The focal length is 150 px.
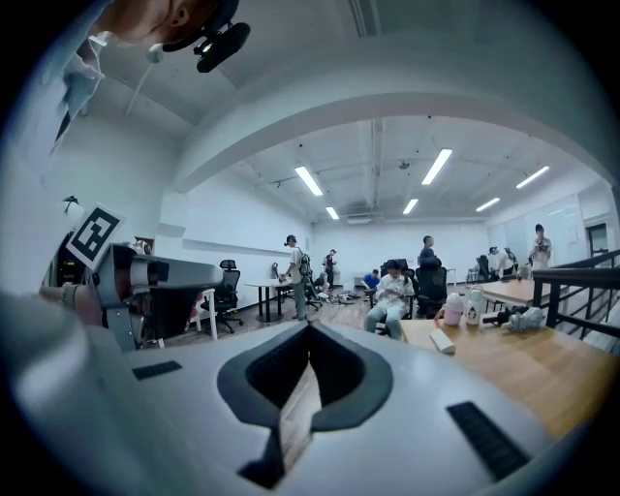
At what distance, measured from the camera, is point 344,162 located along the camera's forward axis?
3034 millimetres

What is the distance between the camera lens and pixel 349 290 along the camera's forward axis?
17.085ft

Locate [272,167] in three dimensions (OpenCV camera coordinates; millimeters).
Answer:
(-921, -1901, 3027)

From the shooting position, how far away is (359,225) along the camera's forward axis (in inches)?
226.15

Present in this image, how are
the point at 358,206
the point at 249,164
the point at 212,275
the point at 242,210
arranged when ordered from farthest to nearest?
the point at 358,206
the point at 242,210
the point at 249,164
the point at 212,275

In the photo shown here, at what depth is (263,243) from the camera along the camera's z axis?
3631 millimetres

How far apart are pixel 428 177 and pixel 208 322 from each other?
509.3 cm

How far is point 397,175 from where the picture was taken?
361.3 cm

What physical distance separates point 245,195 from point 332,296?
3535 mm

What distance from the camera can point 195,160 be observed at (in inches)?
50.12

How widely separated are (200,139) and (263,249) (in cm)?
273.5

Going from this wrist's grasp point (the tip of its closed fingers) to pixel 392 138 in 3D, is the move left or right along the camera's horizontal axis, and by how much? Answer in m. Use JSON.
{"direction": "right", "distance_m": 1.654}

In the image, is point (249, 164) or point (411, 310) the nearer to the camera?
point (411, 310)

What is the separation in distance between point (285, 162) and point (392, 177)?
3084 millimetres

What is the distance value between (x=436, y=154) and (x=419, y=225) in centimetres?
293.2

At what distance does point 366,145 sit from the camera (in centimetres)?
249.4

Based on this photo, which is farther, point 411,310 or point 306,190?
point 306,190

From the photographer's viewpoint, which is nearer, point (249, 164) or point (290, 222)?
point (249, 164)

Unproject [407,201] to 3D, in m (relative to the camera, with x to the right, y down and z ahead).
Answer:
(3.653, -1.846, 4.912)

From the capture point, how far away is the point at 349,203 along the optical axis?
208.63 inches

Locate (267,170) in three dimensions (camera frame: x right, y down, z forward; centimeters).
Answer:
(-106.7, -187.2, 313.6)

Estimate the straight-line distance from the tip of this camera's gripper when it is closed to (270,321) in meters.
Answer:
2.87

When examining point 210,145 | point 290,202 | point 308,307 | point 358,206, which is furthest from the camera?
point 358,206

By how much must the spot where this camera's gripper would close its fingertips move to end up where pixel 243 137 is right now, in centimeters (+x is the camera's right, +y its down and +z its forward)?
(-57.1, -99.6, 86.7)

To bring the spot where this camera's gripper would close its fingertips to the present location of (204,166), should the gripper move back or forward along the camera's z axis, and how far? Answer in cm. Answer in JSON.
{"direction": "forward", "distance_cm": 111.3}

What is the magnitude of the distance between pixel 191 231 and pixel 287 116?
2200mm

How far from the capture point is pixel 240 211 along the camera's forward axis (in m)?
2.94
